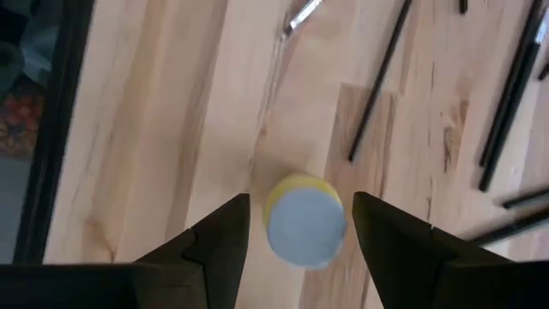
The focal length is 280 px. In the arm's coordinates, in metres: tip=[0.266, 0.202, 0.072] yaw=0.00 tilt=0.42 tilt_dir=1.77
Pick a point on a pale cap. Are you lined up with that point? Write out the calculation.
Pale cap: pixel (305, 220)
Where the gripper would land: (306, 201)
Error right in the picture ≈ 0.000 m
Error up in the picture ≈ -0.004 m
Picture right, in the arm's axes = (cos(yaw), sin(yaw)) = (cos(0.00), sin(0.00)) = (1.000, 0.000)
Picture up, in the arm's axes = (-sin(yaw), cos(yaw)) = (0.000, 1.000)
Move = error right × picture right + error up × picture up = 0.000 × (1.000, 0.000) + (-0.004) × (0.000, 1.000) = (0.000, -0.004) m
Goal = tip + move = (0.266, 0.202) + (0.000, -0.004) = (0.266, 0.198) m
Length of the move = √(0.000² + (-0.004)²) = 0.004 m
Lined up (within 0.02 m)? 0.004 < 0.02, so yes
